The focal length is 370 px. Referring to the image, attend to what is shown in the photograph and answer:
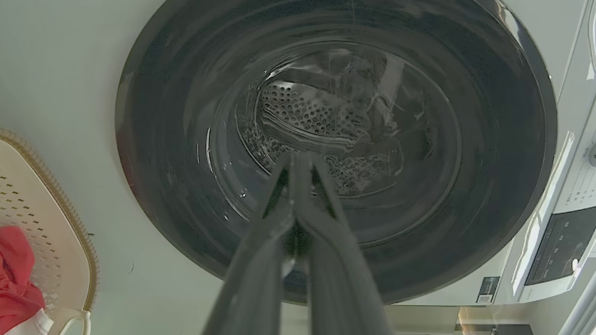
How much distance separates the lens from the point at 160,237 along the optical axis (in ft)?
1.871

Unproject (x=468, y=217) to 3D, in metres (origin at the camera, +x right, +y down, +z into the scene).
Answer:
(0.213, 0.063, 0.468)

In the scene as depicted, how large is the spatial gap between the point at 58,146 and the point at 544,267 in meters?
0.739

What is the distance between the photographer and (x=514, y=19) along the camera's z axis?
32.9 cm

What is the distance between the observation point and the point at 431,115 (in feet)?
1.383

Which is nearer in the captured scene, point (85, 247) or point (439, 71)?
point (439, 71)

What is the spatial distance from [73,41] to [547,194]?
0.604m

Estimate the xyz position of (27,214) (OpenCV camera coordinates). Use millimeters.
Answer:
(-340, 60, 457)

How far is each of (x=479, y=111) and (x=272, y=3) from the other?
0.791 ft

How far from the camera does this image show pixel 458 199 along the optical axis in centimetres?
46.1

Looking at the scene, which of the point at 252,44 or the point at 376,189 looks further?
the point at 376,189

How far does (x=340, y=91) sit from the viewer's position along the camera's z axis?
44.8 cm

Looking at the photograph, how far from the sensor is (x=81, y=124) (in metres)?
0.462

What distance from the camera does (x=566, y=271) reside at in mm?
598

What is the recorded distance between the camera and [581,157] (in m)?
0.451

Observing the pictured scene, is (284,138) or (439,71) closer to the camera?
(439,71)

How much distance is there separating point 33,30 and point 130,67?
0.415 feet

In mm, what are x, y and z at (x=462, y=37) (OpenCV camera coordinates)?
(155, -123, 344)

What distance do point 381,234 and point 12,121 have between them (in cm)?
51.8

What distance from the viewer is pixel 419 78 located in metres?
0.394

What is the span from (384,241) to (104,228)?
0.425 meters
